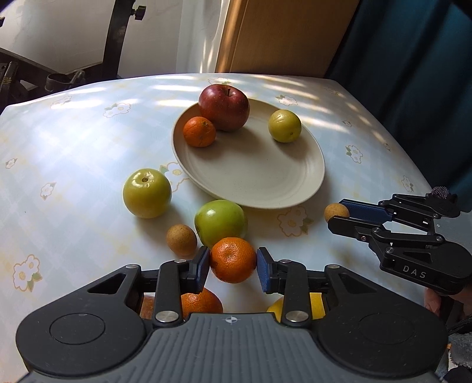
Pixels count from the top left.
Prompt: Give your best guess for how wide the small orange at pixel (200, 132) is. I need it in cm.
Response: 4.0 centimetres.

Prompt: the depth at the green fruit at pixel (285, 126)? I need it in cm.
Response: 27.6 centimetres.

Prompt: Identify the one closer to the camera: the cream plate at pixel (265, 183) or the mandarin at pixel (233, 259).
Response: The mandarin.

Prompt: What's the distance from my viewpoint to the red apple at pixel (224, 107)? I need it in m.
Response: 0.249 metres.

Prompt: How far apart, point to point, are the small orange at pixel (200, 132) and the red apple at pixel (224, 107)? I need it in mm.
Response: 42 millimetres.

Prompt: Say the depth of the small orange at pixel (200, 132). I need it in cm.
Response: 24.7 centimetres.

